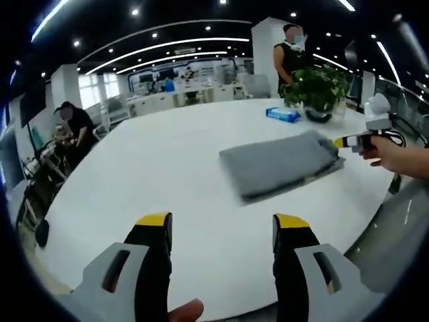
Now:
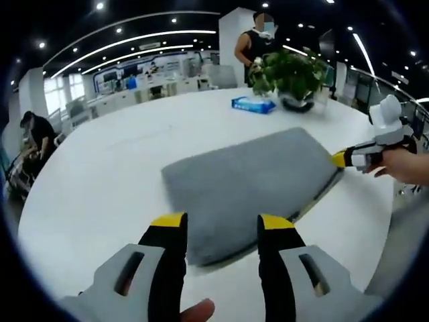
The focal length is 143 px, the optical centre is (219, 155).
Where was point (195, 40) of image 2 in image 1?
[229, 47]
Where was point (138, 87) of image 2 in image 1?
[176, 90]
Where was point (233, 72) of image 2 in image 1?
[267, 81]
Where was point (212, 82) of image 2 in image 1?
[247, 91]
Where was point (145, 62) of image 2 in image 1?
[179, 66]
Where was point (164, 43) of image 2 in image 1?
[199, 49]
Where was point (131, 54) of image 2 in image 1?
[166, 58]
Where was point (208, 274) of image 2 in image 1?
[251, 204]
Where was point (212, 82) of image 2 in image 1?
[247, 90]
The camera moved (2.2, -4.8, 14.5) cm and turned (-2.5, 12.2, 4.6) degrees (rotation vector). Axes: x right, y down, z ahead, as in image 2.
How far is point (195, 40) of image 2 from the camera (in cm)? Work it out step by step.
In image 1: (229, 47)
Lens distortion: too large to triangulate
Depth ≈ 421.3 cm
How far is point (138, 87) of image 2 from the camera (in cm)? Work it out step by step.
In image 1: (176, 90)
Lens distortion: too large to triangulate
Depth ≈ 233.9 cm
